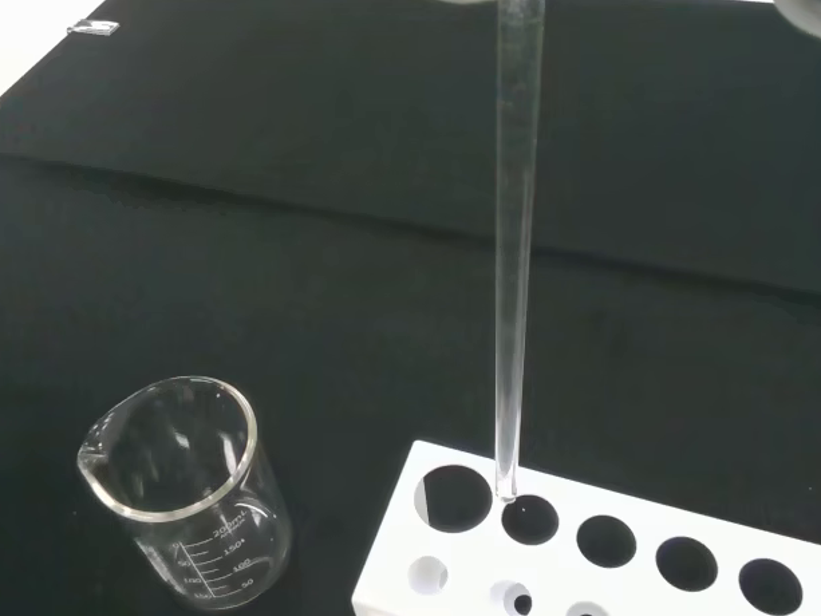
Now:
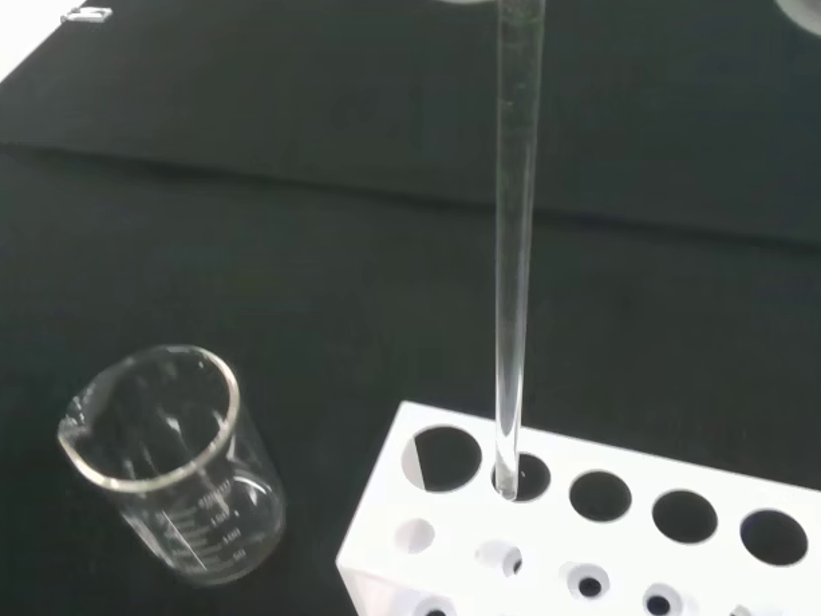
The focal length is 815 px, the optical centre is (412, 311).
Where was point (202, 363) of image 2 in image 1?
[220, 394]
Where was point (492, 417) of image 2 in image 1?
[494, 455]
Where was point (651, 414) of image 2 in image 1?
[647, 453]
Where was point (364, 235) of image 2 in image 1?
[369, 263]
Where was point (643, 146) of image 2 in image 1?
[642, 187]
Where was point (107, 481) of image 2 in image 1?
[124, 509]
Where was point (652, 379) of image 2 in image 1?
[649, 419]
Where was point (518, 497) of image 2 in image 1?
[527, 538]
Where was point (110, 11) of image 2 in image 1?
[117, 24]
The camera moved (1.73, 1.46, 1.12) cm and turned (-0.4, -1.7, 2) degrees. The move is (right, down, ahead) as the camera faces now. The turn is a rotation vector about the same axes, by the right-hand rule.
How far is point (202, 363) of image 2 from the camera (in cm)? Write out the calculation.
In image 1: (220, 394)
Lens distortion: small
Without the rotation = (220, 394) rotated by (0.4, 1.7, -2) degrees = (248, 394)
Parallax in x = 248 − 202 = 46 px
Pixels from centre = 248 − 412 = -164 px
Depth = (focal length × move right − pixels from centre × move ahead) ÷ parallax = (815 × 1.73 − (-164) × 1.12) ÷ 46 = (1409.95 − (-183.68)) ÷ 46 = 1593.63 ÷ 46 = 34.6 cm
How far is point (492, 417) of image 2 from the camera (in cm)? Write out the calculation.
In image 1: (494, 455)
Lens distortion: small
Without the rotation = (494, 455) rotated by (0.4, 1.7, -2) degrees = (523, 446)
Parallax in x = 523 − 492 = 31 px
Pixels from centre = 523 − 412 = 111 px
Depth = (focal length × move right − pixels from centre × move ahead) ÷ parallax = (815 × 1.73 − 111 × 1.12) ÷ 31 = (1409.95 − 124.32) ÷ 31 = 1285.63 ÷ 31 = 41.5 cm
